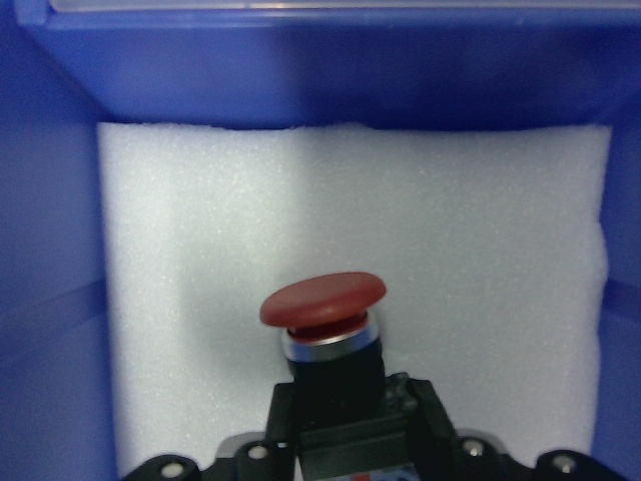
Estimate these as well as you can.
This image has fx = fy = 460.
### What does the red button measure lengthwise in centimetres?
3.5

